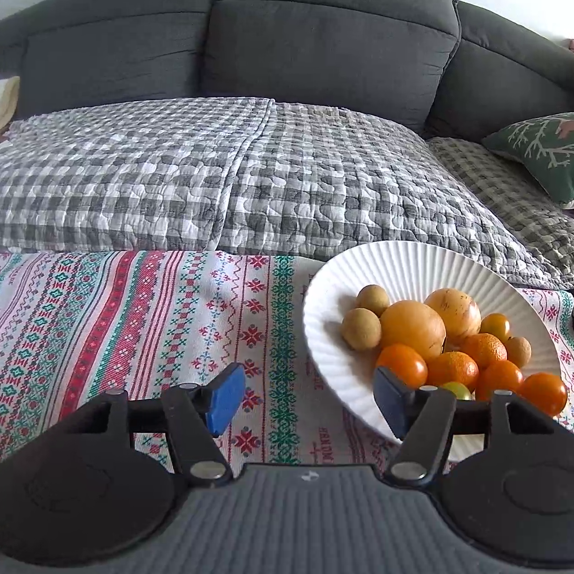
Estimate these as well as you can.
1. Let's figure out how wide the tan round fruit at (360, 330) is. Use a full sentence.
The width of the tan round fruit at (360, 330) is 2.6 cm.
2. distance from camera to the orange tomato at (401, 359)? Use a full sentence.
The distance from the camera to the orange tomato at (401, 359) is 20.2 cm.
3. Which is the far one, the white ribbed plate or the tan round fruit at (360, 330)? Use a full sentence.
Of the white ribbed plate and the tan round fruit at (360, 330), the one farther from the camera is the white ribbed plate.
